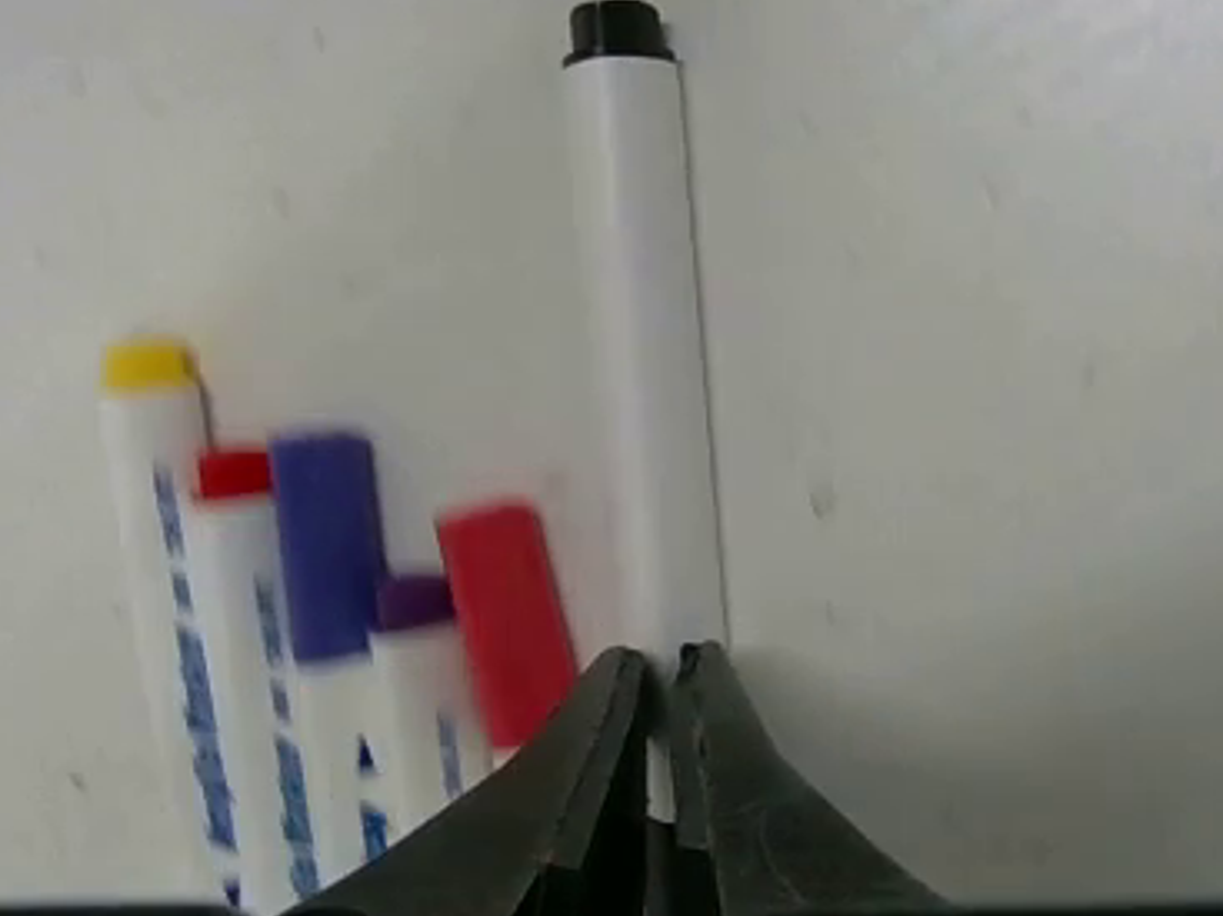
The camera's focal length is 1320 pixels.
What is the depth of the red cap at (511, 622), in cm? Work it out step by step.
Real size ≈ 1.3 cm
Endpoints: (460, 634), (561, 612)
Size in pixels = sqrt((561 - 460)^2 + (634 - 612)^2) = 103 px
Distance = focal length * real size / size in pixels = 1320 * 1.3 / 103 = 16.7 cm
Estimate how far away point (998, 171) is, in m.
0.137
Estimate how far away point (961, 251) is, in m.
0.140
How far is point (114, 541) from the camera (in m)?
0.193
